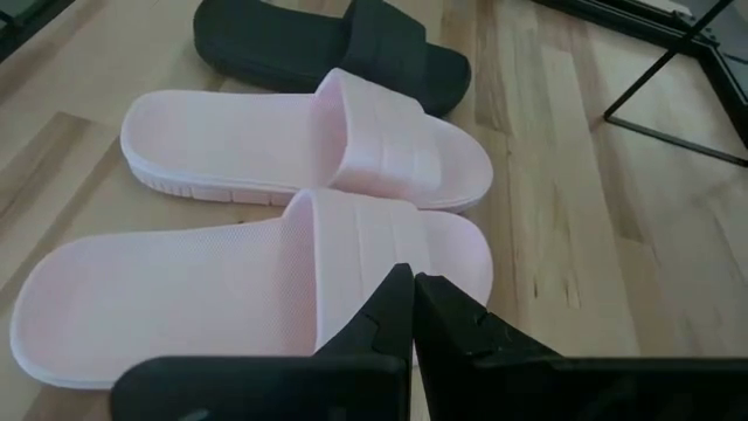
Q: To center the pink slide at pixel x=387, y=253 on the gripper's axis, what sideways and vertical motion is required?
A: It's 5 mm to the left and 35 mm down in the gripper's frame.
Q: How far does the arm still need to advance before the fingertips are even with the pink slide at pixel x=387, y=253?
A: Close to 86 mm.
